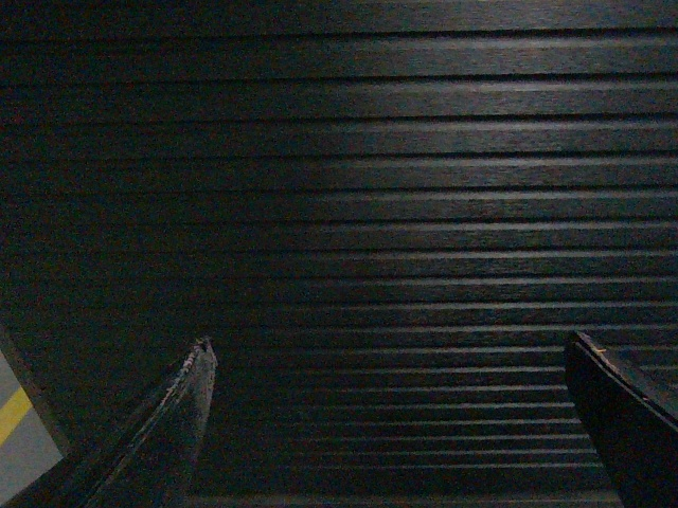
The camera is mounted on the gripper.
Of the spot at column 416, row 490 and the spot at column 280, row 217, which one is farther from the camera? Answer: The spot at column 416, row 490
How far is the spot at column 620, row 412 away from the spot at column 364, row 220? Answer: 22.5 cm
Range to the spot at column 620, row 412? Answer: 8.0 cm
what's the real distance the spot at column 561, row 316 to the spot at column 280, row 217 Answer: 22.5 cm
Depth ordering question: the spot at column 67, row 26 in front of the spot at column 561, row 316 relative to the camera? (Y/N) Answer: Y
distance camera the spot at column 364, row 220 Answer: 29.3 cm
